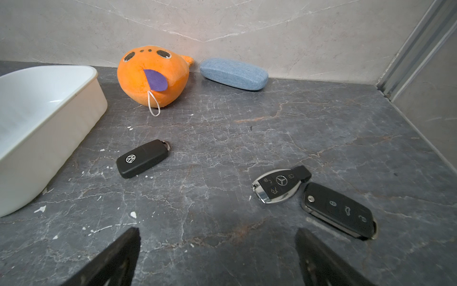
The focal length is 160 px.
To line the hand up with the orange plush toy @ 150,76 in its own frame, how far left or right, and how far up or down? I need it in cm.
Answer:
10.4 left, 6.4 up
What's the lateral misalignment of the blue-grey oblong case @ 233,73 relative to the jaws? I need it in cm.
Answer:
2.5 right
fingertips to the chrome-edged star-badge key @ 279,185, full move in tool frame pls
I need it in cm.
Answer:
6.6 right, 3.3 down, 8.0 forward
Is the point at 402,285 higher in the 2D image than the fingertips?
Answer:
no
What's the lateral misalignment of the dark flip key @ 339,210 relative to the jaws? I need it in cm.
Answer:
12.0 right
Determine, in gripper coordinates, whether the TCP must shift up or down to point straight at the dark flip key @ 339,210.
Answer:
down
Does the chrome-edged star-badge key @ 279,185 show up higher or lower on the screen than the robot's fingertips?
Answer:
higher
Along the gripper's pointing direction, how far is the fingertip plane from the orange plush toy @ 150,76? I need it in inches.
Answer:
7.4
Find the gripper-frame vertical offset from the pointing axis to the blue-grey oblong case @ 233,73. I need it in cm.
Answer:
6.1 up
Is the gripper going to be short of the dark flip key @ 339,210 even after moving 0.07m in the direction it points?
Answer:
no
